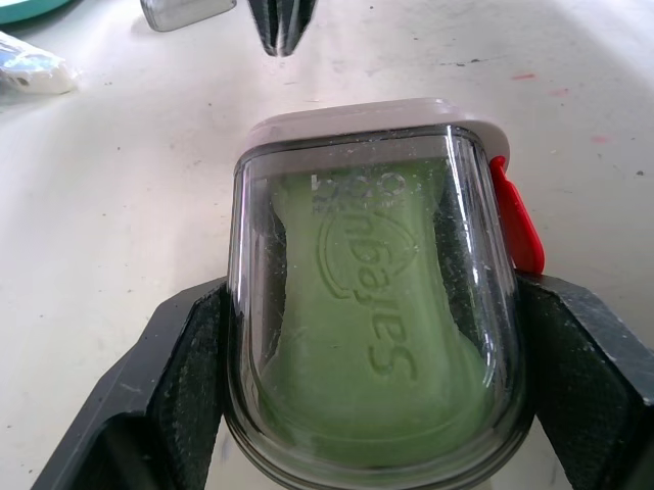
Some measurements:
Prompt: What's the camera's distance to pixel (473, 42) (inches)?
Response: 8.8

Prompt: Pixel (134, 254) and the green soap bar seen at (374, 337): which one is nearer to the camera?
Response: green soap bar seen at (374, 337)

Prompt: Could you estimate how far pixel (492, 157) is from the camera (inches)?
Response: 4.0

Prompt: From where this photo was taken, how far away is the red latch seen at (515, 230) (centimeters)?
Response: 9.4

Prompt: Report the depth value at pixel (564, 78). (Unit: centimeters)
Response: 19.1

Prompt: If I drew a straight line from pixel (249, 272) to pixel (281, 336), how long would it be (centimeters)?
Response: 1.7

